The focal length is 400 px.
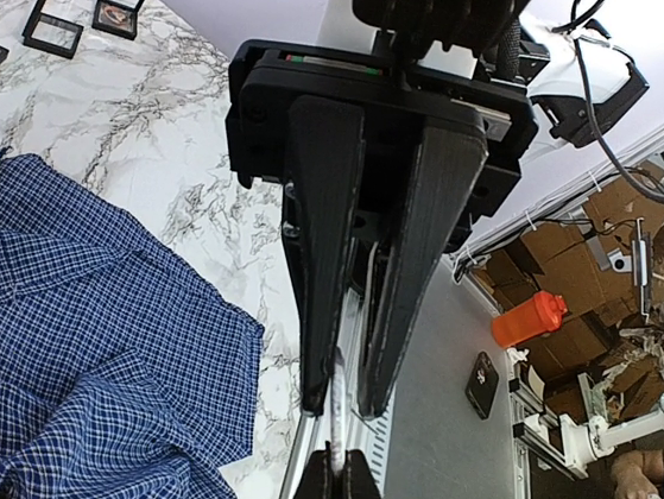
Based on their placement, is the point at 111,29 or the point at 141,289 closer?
the point at 141,289

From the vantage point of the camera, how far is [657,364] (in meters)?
2.50

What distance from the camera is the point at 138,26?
50.0 centimetres

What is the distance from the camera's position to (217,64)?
598mm

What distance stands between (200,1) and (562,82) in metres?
0.62

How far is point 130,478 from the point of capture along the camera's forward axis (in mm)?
164

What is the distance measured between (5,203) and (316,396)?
1.020ft

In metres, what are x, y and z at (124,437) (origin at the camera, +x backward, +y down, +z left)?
(-0.190, 0.106, 0.118)

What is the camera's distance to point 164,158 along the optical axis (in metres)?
0.42

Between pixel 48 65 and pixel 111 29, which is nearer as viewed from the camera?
pixel 48 65

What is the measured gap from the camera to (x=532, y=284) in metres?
2.25

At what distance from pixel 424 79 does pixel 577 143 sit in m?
0.37

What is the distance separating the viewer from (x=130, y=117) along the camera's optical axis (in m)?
0.41

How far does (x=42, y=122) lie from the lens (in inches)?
12.60

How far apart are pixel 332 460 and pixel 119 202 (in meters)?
0.35

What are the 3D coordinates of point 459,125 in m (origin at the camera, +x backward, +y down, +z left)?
(-0.106, -0.035, -0.036)

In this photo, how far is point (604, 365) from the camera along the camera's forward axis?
2.62m

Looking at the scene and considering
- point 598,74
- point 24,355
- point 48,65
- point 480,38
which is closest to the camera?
point 480,38

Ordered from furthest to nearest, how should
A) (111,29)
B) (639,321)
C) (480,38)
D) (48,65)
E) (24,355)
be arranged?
1. (639,321)
2. (111,29)
3. (48,65)
4. (24,355)
5. (480,38)

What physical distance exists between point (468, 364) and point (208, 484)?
1.821 ft

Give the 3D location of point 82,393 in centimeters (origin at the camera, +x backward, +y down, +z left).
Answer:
(-17.6, 7.6, 13.3)

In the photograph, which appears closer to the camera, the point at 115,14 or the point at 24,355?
the point at 24,355

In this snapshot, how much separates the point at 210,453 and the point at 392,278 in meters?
0.26
